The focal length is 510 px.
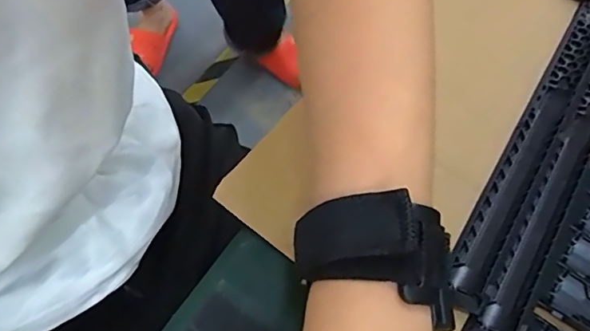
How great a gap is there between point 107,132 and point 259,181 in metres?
0.083

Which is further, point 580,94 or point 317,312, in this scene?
point 580,94

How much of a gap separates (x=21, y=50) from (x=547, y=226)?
0.257m

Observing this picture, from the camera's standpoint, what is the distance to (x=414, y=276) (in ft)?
0.558

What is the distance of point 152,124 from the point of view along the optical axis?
0.368m

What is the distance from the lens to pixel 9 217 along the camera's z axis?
0.776ft

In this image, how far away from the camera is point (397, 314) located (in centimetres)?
17.0

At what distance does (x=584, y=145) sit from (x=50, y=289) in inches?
12.52

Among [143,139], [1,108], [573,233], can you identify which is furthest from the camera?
[143,139]

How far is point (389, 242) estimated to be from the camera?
0.166 metres

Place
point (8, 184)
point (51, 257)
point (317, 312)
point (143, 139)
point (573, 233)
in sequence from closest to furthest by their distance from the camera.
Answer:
point (317, 312) → point (8, 184) → point (573, 233) → point (51, 257) → point (143, 139)

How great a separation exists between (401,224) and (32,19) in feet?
0.495

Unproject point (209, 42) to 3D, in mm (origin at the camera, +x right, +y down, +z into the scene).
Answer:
(-188, -270, 1137)

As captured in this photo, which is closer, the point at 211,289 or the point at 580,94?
the point at 211,289

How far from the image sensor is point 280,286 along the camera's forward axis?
0.260 metres

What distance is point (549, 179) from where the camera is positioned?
0.924 feet

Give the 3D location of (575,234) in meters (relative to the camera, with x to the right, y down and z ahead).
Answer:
(0.145, 0.035, 0.261)

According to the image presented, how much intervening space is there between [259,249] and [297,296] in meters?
0.032

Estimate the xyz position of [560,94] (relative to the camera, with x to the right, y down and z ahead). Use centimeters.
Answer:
(15.8, -4.2, 30.4)

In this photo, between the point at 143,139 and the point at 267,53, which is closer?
the point at 143,139

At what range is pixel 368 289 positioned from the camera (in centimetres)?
16.8

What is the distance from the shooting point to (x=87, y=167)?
0.264 m

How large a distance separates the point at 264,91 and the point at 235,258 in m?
0.980
